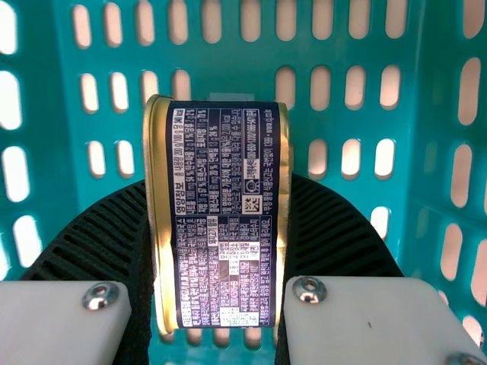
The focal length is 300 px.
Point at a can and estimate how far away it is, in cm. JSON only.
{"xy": [224, 216], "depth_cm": 10.4}
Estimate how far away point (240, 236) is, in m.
0.106
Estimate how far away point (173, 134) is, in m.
0.098
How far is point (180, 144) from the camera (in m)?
0.098
